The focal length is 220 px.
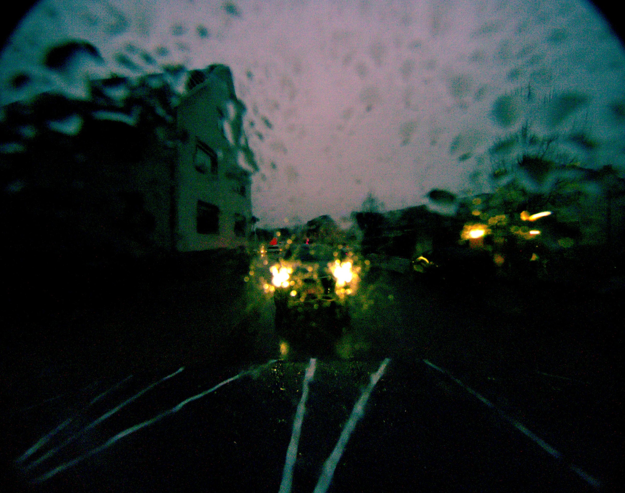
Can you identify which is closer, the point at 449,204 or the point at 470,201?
the point at 449,204

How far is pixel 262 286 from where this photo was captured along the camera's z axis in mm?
9379

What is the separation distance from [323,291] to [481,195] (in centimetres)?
5028

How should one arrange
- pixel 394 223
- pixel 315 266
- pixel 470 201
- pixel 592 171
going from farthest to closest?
pixel 394 223, pixel 470 201, pixel 592 171, pixel 315 266

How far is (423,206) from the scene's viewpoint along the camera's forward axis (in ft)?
159

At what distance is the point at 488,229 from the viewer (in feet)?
45.9

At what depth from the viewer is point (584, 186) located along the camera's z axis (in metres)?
18.9

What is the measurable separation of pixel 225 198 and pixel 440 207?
221 ft

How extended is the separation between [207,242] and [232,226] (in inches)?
117

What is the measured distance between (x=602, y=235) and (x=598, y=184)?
13.9ft

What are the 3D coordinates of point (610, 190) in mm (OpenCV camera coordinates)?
(24134, -4733, 17850)

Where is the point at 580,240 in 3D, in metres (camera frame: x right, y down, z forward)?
(23.29, -0.74, 19.12)

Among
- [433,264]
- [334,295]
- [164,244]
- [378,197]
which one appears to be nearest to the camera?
[334,295]

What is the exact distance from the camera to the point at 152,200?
836cm

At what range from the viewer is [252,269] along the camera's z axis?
1533 cm

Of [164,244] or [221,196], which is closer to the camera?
[164,244]

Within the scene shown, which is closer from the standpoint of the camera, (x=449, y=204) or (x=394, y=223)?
(x=449, y=204)

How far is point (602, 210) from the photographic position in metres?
18.0

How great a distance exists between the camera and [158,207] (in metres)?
8.33

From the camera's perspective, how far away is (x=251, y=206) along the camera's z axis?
54.0 ft

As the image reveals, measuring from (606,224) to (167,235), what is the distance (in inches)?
1215

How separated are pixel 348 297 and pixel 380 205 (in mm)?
16780

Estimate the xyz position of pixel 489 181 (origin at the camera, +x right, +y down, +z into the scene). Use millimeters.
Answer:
(6037, -2307, 7549)
